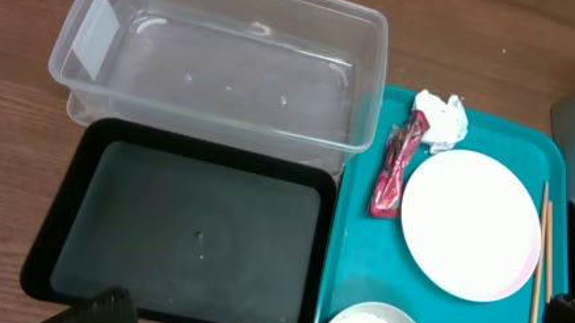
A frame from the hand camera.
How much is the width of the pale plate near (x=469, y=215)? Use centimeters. Approx. 18.8 cm.
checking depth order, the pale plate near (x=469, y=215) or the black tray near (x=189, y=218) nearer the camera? The black tray.
